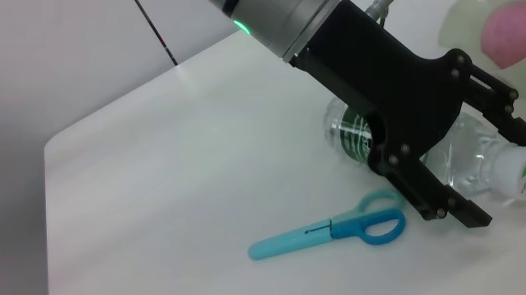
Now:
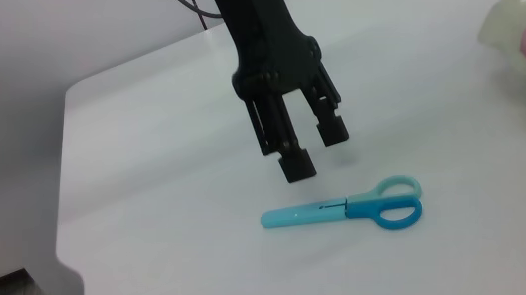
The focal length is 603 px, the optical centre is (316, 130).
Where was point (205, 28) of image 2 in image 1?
[175, 63]
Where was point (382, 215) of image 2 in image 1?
[367, 231]
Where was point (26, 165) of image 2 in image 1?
[14, 225]
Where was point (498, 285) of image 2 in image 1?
[487, 287]
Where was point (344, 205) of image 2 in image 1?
[329, 226]
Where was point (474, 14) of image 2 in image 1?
[435, 16]
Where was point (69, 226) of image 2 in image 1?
[59, 284]
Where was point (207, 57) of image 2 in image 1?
[179, 93]
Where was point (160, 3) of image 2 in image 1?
[126, 46]
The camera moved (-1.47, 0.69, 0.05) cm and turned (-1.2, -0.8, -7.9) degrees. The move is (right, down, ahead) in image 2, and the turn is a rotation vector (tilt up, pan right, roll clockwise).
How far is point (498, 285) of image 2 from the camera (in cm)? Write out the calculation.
Match in image 1: (487, 287)
Lens distortion: small
Corrected for the turn = (487, 287) rotated by (1.2, 0.8, 7.9) degrees = (473, 297)
Shift in x = 473 - 498 = -25 px
Pixels from centre = 473 - 316 = 157 px
Depth = (focal length * move right - pixels from centre * move ahead) / shift = (603 * (-1.47) - 157 * 0.05) / (-25) = (-886.41 - 7.85) / (-25) = -894.26 / (-25) = 35.8 cm
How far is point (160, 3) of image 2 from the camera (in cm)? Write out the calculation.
Match in image 1: (126, 46)
Lens distortion: small
Corrected for the turn = (126, 46) rotated by (1.2, 0.8, 7.9) degrees = (149, 9)
Shift in x = 149 - 160 = -11 px
Pixels from centre = 149 - 316 = -167 px
Depth = (focal length * move right - pixels from centre * move ahead) / shift = (603 * (-1.47) - (-167) * 0.05) / (-11) = (-886.41 - (-8.35)) / (-11) = -878.06 / (-11) = 79.8 cm
